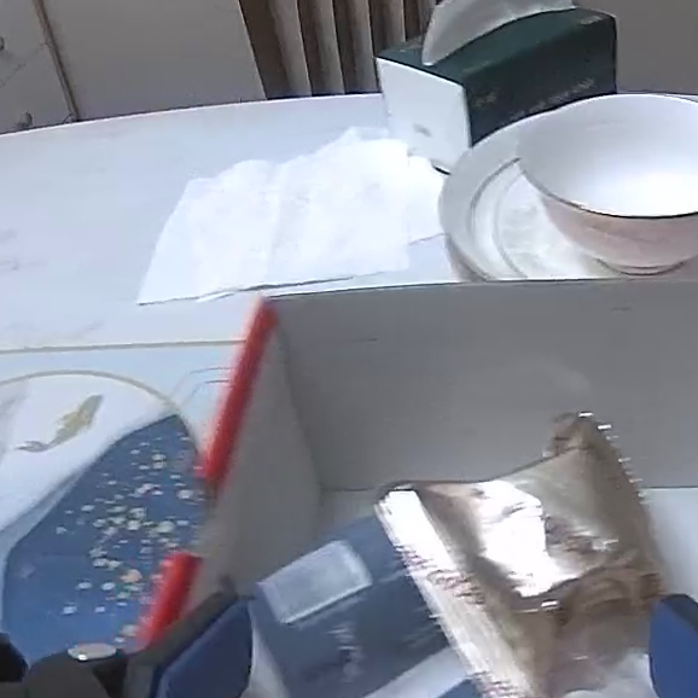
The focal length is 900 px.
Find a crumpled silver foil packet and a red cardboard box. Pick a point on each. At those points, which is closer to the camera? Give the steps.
Crumpled silver foil packet: at (545, 541), depth ≈ 28.1 cm
Red cardboard box: at (620, 374), depth ≈ 33.6 cm
Comparison: 28.1 < 33.6
Answer: crumpled silver foil packet
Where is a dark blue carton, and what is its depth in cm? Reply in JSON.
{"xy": [354, 626], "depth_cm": 28.4}
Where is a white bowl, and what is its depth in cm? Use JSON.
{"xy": [644, 180], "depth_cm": 44.2}
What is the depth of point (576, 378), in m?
0.339
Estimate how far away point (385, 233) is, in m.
0.539
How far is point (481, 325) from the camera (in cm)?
32.6
